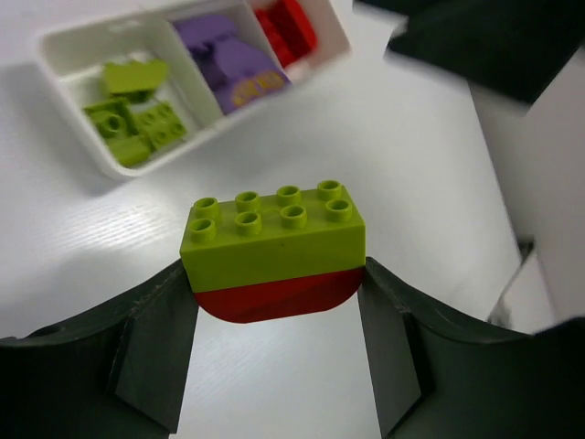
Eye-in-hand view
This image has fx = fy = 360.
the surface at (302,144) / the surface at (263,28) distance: 12.0 centimetres
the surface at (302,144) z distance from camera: 39.5 centimetres
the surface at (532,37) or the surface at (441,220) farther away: The surface at (441,220)
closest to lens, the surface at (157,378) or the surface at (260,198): The surface at (157,378)
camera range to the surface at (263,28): 34.7 centimetres
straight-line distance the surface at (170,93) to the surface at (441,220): 42.7 centimetres
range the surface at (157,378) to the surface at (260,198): 7.3 centimetres
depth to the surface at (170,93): 30.2 centimetres
